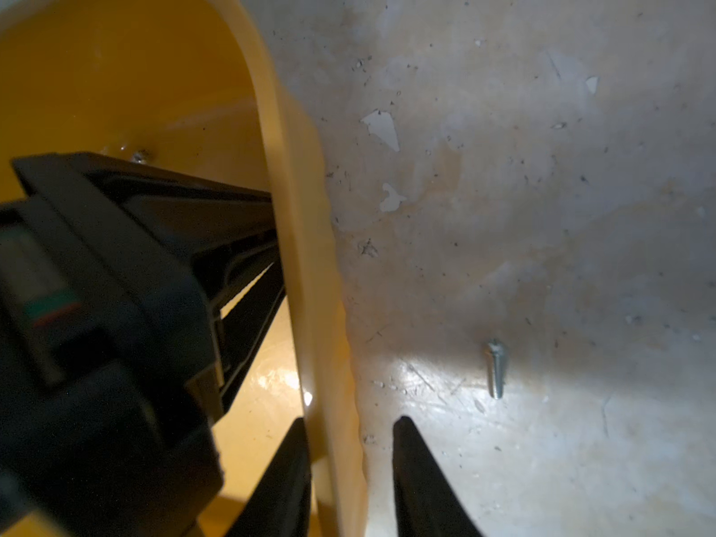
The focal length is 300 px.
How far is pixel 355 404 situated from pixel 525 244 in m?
0.10

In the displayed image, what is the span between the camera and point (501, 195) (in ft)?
0.41

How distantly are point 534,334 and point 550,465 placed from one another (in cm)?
5.3

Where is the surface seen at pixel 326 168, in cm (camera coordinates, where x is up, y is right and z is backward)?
(4.3, -1.5, -13.7)

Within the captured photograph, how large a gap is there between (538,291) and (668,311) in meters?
0.04

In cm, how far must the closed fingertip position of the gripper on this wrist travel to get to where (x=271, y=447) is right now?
8.7

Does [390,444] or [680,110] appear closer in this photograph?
[680,110]

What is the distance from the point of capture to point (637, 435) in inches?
4.90

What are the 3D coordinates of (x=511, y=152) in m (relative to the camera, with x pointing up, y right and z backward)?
(0.042, 0.059, -0.122)

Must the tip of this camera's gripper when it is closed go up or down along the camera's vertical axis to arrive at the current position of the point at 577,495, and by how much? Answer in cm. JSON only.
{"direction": "down", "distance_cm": 3.8}

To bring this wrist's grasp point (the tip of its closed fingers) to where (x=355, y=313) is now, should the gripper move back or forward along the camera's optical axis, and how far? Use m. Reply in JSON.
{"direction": "forward", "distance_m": 0.046}

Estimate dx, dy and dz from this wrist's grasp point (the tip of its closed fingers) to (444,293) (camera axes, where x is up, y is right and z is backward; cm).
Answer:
(4.0, 4.3, -3.7)

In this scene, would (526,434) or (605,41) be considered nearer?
(605,41)

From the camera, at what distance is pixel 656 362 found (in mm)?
120

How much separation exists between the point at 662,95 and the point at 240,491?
0.25 m

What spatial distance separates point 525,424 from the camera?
0.434 ft

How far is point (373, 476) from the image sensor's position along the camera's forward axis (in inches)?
5.89

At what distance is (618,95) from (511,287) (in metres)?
0.07

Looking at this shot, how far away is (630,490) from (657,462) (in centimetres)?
1.5

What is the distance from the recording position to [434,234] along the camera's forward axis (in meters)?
0.13

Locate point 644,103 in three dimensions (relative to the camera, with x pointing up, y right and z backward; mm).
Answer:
(54, 99, -112)

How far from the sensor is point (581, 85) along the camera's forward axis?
0.377ft

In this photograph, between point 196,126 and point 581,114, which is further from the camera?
point 196,126

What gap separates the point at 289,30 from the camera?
0.436 ft

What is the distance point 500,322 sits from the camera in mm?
130
